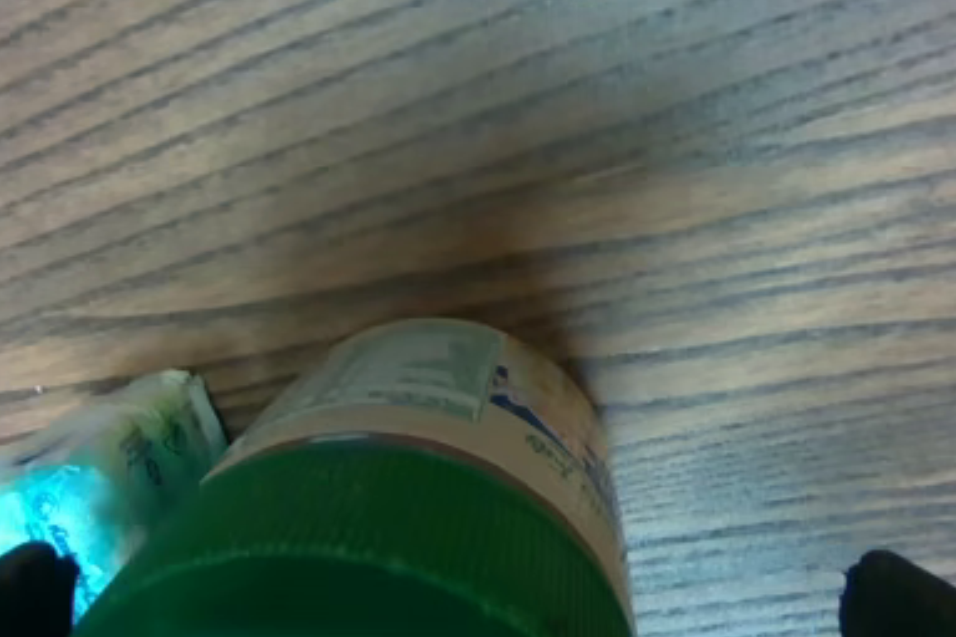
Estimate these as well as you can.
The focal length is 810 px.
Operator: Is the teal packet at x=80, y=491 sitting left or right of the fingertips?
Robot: I'd say left.
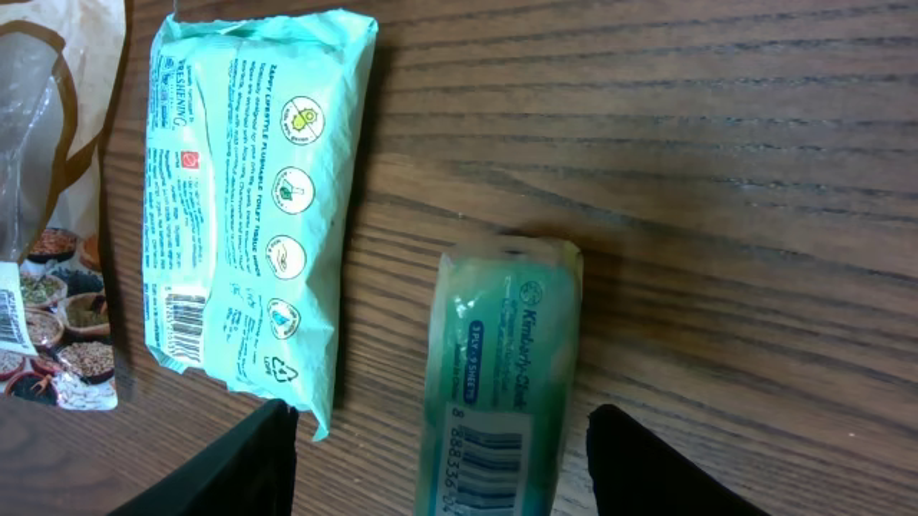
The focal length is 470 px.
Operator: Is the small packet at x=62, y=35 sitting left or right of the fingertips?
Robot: I'd say left.
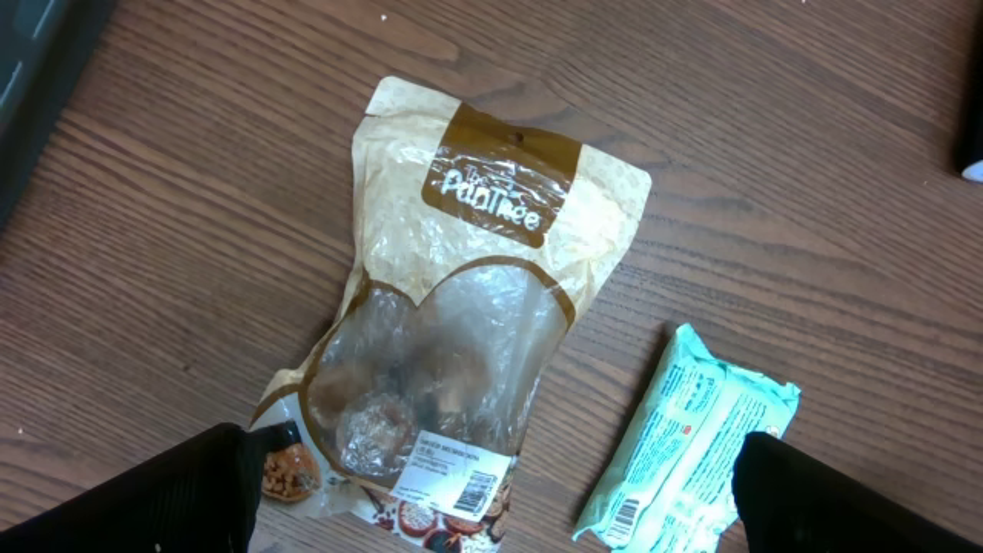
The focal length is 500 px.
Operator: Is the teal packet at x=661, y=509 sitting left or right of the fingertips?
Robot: I'd say right.
